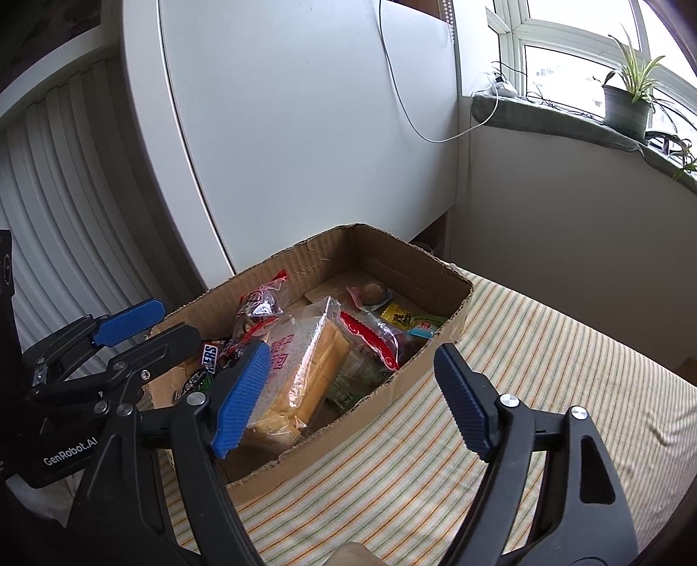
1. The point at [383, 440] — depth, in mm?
174 mm.
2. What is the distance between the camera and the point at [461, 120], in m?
0.557 m.
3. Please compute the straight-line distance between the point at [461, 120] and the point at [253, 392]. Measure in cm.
71.5 cm.
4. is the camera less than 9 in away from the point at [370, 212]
No.
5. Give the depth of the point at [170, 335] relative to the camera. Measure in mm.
110 mm.
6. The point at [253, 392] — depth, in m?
0.092 m.
